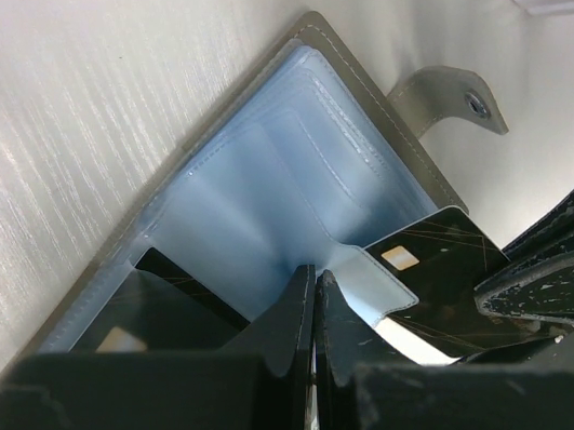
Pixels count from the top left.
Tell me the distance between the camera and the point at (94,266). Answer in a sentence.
In this image, the depth of the point at (94,266) is roughly 127 millimetres.
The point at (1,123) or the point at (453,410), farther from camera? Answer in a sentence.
Of the point at (1,123) and the point at (453,410), the one farther from the camera is the point at (1,123).
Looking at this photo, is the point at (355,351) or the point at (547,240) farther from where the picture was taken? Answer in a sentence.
Of the point at (355,351) and the point at (547,240), the one farther from the camera is the point at (547,240).
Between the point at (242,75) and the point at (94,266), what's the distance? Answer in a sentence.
The distance from the point at (242,75) to the point at (94,266) is 72 millimetres.
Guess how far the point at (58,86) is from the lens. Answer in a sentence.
The point at (58,86) lies at roughly 113 millimetres from the camera.
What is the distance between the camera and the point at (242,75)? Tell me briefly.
The point at (242,75) is at a depth of 129 millimetres.
